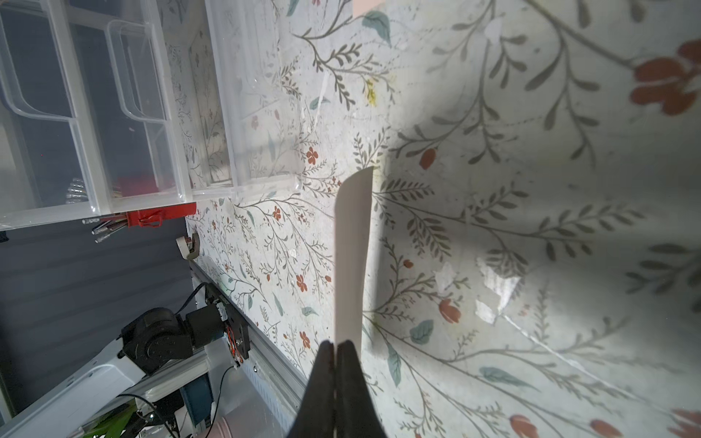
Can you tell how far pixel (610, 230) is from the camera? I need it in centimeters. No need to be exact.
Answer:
Its depth is about 9 centimeters.
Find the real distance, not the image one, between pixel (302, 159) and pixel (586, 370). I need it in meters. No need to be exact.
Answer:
Roughly 0.21 meters.
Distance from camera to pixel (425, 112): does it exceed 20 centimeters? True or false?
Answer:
false
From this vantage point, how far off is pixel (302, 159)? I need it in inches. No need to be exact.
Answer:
Maybe 9 inches.
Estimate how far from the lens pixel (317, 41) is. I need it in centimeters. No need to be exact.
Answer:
Somewhere near 18 centimeters.
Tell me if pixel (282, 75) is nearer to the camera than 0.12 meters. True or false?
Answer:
false
